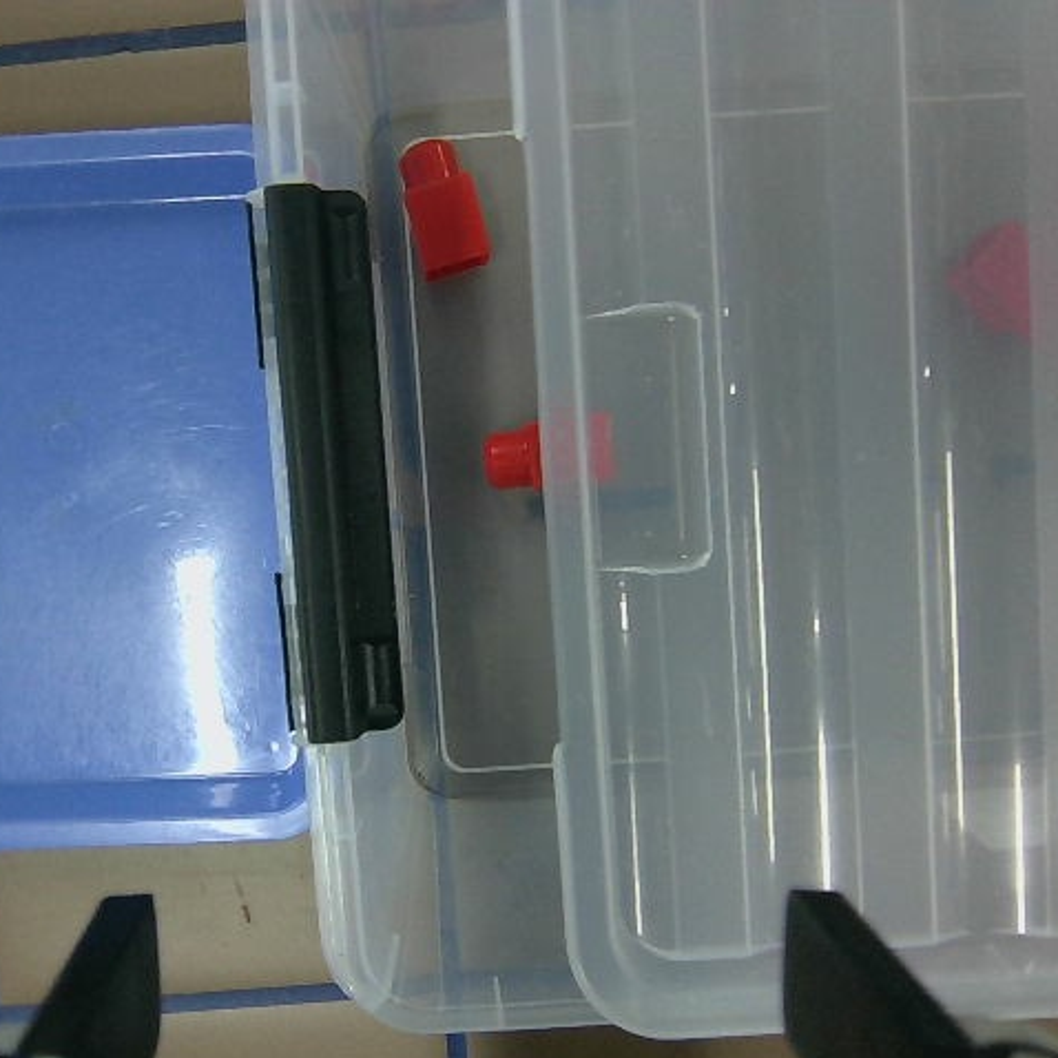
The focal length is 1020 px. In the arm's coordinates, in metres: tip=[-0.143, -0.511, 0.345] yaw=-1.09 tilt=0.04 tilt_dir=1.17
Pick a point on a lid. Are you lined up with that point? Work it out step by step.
Lid: at (16, 415)
Where the gripper would land: (443, 601)
Offset right in the image ≈ -0.209 m
Offset up in the image ≈ 0.094 m
Image right, in the arm's axes = (cos(yaw), sin(yaw)) = (cos(-1.09), sin(-1.09)) = (0.462, -0.887)
Image up, in the arm's axes = (-sin(yaw), cos(yaw)) = (0.887, 0.462)
Move = offset right × image right + offset up × image up = -0.209 × (0.462, -0.887) + 0.094 × (0.887, 0.462) = (-0.013, 0.229) m
Target = tip + move = (-0.143, -0.511) + (-0.013, 0.229) = (-0.156, -0.282) m
Distance to move = √((-0.013)² + 0.229²) = 0.229 m
Lined up (within 0.02 m)? 0.229 ≥ 0.02, so no
